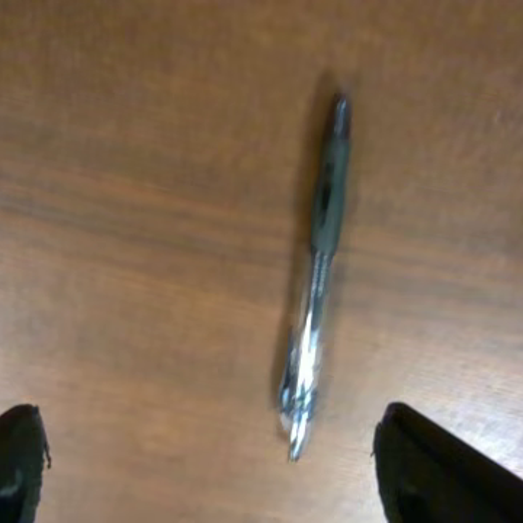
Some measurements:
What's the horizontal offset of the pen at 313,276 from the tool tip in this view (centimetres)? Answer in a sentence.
The arm's lateral step to align the jaws with the pen at 313,276 is 3.6 centimetres to the right.

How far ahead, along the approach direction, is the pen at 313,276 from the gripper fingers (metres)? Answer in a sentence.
The approach-axis offset between the TCP and the pen at 313,276 is 0.086 metres.

